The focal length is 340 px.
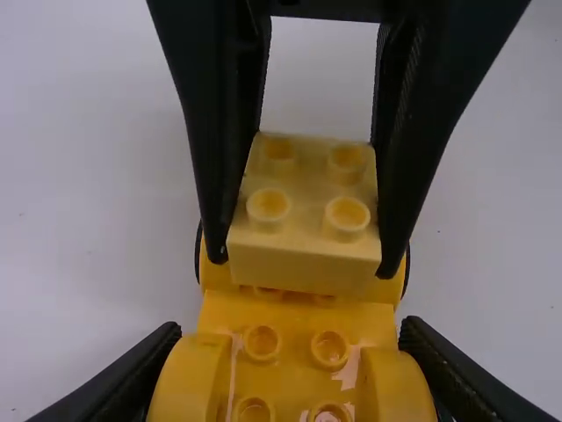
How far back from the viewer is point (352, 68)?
0.695ft

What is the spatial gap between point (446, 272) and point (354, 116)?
0.10 m

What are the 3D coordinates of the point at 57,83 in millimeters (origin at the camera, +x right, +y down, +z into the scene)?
(-130, -74, 190)

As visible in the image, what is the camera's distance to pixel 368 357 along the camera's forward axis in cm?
7.7

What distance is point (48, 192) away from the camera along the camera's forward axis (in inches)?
5.46

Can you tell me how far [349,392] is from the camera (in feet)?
0.25

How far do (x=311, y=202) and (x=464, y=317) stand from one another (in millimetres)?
73

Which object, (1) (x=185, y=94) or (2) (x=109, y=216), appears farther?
(2) (x=109, y=216)

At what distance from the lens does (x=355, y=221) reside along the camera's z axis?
0.241ft

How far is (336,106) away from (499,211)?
94 millimetres

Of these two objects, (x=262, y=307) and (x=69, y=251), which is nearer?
(x=262, y=307)

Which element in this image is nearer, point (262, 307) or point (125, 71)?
point (262, 307)

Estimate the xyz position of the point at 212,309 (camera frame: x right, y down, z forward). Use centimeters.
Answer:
(-2.0, 2.5, 8.9)

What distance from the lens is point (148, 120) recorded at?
0.563 feet

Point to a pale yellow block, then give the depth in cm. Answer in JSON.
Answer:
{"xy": [303, 212], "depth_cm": 7.5}

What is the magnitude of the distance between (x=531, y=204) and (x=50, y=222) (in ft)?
0.64

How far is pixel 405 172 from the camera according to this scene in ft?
0.22

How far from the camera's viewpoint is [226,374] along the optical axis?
0.252ft
